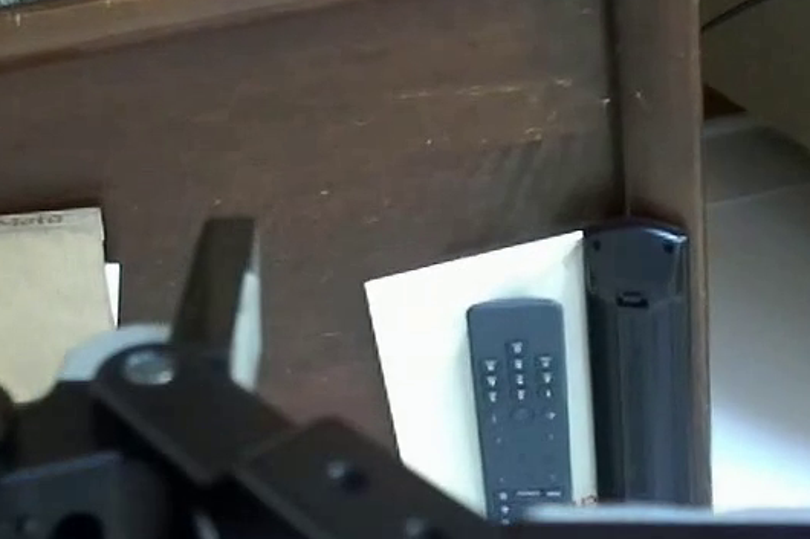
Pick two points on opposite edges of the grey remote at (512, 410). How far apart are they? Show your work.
Real size ≈ 4.3 cm
Opposite edges: (476, 413), (567, 408)
Size in pixels = sqrt((567 - 476)^2 + (413 - 408)^2) = 91 px
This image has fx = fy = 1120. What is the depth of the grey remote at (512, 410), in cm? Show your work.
Depth = focal length * real size / size in pixels = 1120 * 4.3 / 91 = 52.9 cm
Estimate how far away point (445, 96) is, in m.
0.510
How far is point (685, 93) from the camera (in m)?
0.497
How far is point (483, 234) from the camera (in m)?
0.541
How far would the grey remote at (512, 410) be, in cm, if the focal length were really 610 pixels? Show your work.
Depth = focal length * real size / size in pixels = 610 * 4.3 / 91 = 28.8 cm
